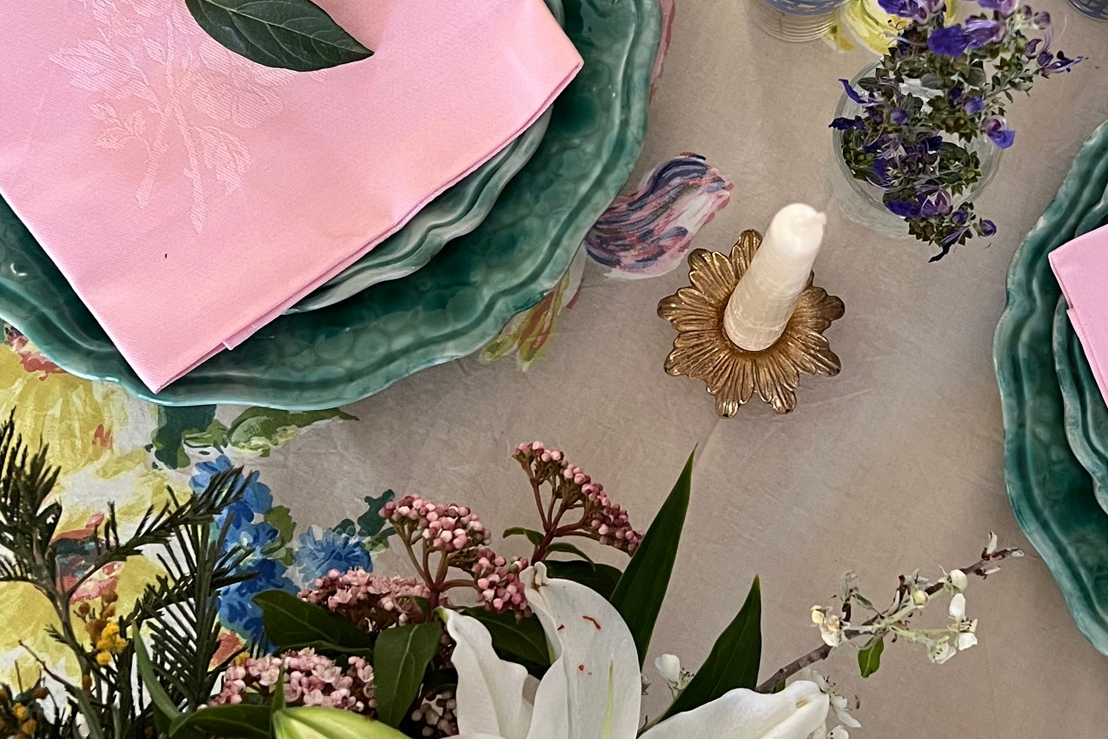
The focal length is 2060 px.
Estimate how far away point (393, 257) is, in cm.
66.2
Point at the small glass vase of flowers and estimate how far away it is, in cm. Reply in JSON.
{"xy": [939, 104], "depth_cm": 65.1}
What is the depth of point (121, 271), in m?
0.651
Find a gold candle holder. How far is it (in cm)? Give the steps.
Location: (726, 355)
Opposite edges: (669, 295), (833, 374)
Apparent span = sqrt((833 - 669)**2 + (374 - 295)**2) = 182 px
Physical span ~ 6.3 cm
Distance from the camera = focal length * physical span / apparent span = 2060 * 6.3 / 182 = 71.3 cm
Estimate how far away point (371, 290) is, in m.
0.679
